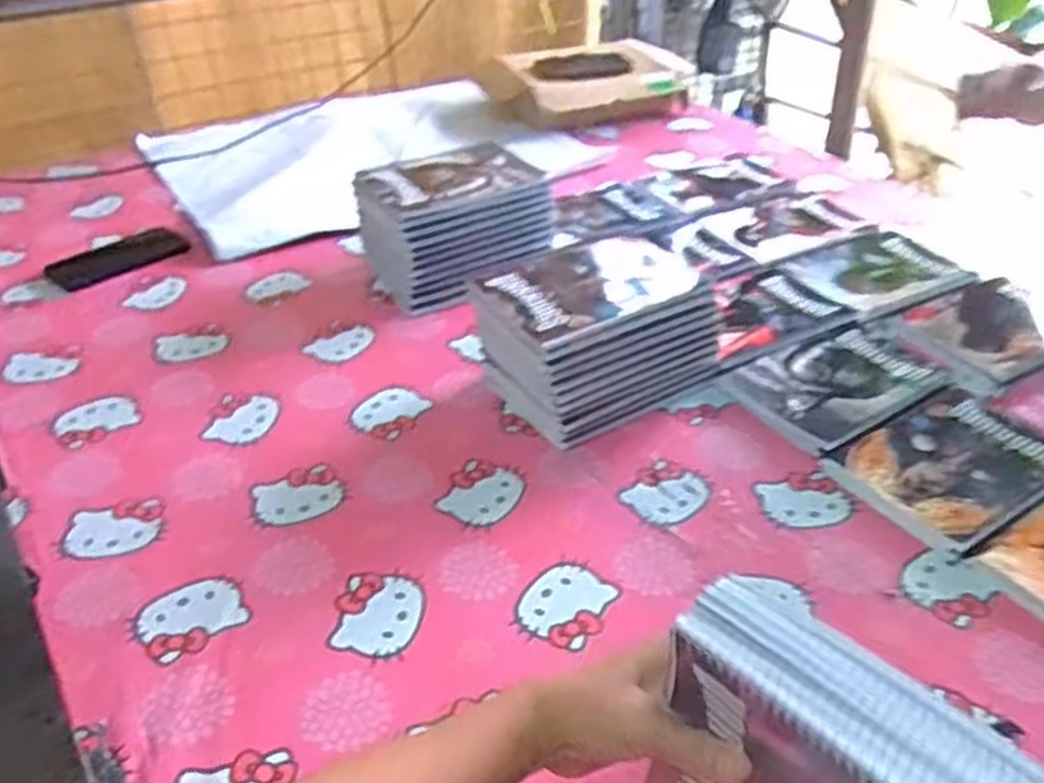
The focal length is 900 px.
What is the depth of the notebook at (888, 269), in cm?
111.9
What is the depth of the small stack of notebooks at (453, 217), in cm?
111.5
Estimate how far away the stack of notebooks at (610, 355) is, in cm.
91.4
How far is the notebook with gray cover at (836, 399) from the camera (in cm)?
93.2
